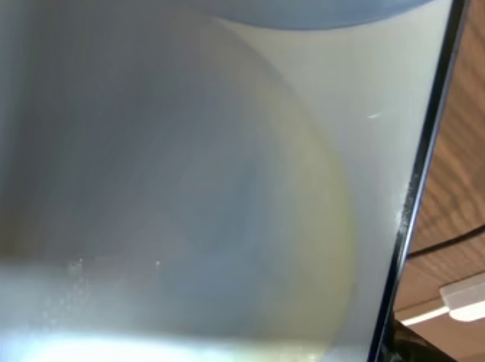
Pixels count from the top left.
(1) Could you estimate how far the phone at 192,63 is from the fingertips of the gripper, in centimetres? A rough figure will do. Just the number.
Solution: 6
